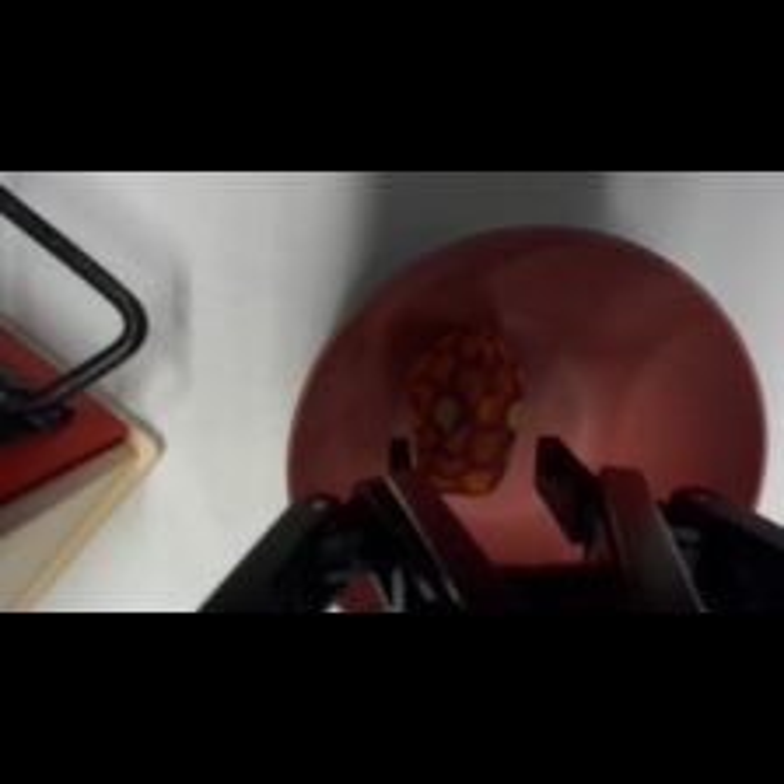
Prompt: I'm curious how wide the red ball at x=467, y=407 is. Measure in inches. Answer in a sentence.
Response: The real-world width of the red ball at x=467, y=407 is close to 1.5 inches.

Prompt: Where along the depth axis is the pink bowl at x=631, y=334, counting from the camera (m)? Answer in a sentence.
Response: The camera sees the pink bowl at x=631, y=334 at a depth of 0.179 metres.

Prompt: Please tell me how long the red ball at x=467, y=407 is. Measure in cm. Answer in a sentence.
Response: In real life, the red ball at x=467, y=407 is about 6.2 centimetres long.

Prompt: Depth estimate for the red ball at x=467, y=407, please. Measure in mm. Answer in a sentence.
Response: Seen from the camera, the red ball at x=467, y=407 lies at a depth of 152 millimetres.

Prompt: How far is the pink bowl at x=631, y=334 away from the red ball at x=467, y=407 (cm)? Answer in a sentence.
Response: A string stretched from the pink bowl at x=631, y=334 to the red ball at x=467, y=407 would measure 8.5 centimetres.

